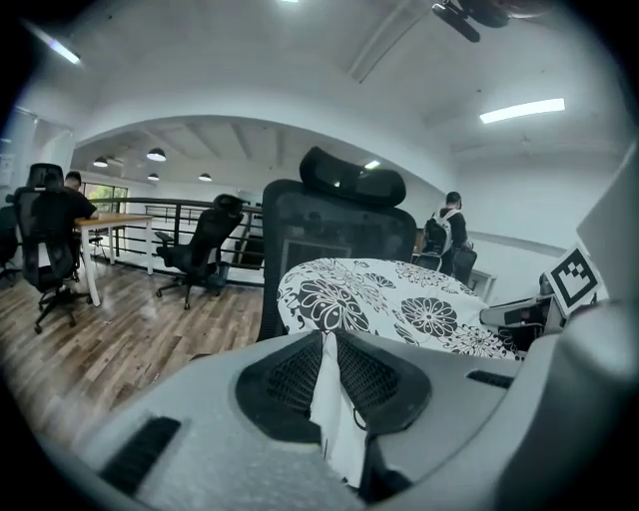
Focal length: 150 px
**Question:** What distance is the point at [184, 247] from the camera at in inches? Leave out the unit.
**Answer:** 40.4

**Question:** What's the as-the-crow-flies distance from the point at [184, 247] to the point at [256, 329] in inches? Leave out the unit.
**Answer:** 36.7

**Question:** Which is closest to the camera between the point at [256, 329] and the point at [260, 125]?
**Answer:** point at [256, 329]

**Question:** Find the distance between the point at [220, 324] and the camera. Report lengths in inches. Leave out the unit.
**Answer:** 37.8

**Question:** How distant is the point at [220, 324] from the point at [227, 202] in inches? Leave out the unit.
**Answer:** 36.9

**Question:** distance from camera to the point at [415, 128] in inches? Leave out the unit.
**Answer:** 72.3

